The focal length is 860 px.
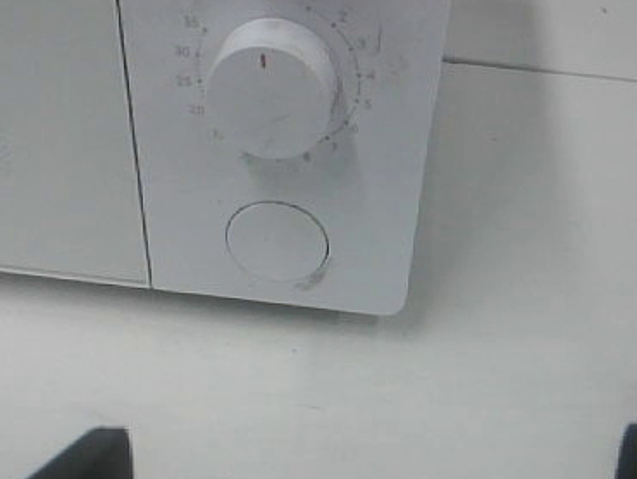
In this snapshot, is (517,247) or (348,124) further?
(517,247)

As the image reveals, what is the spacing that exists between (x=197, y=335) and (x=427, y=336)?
0.289 feet

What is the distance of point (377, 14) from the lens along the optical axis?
9.60 inches

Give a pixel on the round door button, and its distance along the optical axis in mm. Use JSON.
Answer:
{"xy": [278, 245], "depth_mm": 299}

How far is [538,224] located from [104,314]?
0.649 ft

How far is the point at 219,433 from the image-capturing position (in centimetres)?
28.7

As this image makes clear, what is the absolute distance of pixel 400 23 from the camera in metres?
0.244

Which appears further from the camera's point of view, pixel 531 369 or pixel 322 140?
pixel 531 369

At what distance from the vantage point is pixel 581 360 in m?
0.324

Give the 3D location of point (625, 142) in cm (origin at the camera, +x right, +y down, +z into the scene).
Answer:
(16.7, -5.3, 46.1)

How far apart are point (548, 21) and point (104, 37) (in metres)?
0.401

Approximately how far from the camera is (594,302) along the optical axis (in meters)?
0.352

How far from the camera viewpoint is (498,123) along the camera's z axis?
1.544 feet

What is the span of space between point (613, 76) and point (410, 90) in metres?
0.313

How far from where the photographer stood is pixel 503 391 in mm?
309

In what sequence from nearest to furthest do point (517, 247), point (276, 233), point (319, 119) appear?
1. point (319, 119)
2. point (276, 233)
3. point (517, 247)

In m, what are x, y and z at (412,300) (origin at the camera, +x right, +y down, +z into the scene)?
(0.038, 0.025, 0.348)

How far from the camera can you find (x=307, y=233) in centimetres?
29.5
